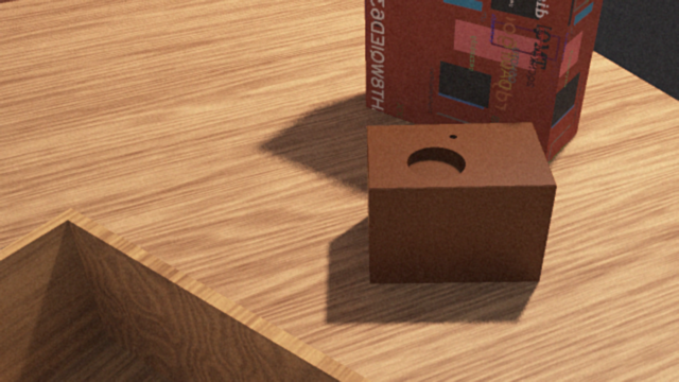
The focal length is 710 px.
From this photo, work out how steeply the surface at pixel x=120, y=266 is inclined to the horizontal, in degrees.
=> 90 degrees
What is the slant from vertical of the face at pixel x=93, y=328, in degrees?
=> 0 degrees
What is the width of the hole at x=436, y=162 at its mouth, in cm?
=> 2.8 centimetres
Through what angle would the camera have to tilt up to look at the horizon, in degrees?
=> 36 degrees
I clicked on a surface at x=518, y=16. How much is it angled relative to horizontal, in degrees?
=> 90 degrees
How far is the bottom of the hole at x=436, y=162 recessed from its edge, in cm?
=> 0.6 centimetres
